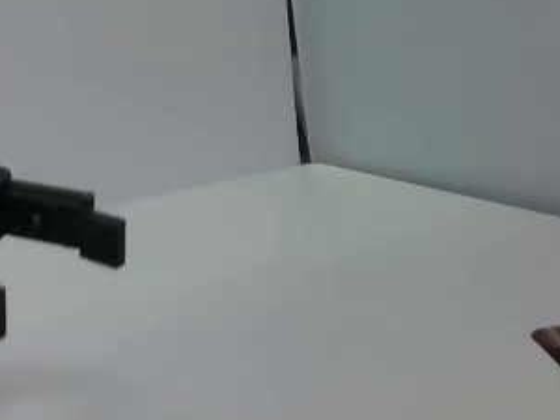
1. How far is point (314, 0) from me, looking through this camera (cm)?
93.7 centimetres
2. Camera-to-point (116, 129) range (cm)?
89.9 centimetres
3. which of point (267, 77) and point (478, 252) does the camera see from farther away
point (267, 77)
4. how far away is point (342, 338) from the camera in this shot
Use cm.
58.2 centimetres
5. From this vantage point, how far off is point (92, 25) (cm)?
87.0 centimetres
6. Camera distance of point (6, 10) (cm)?
83.3 centimetres
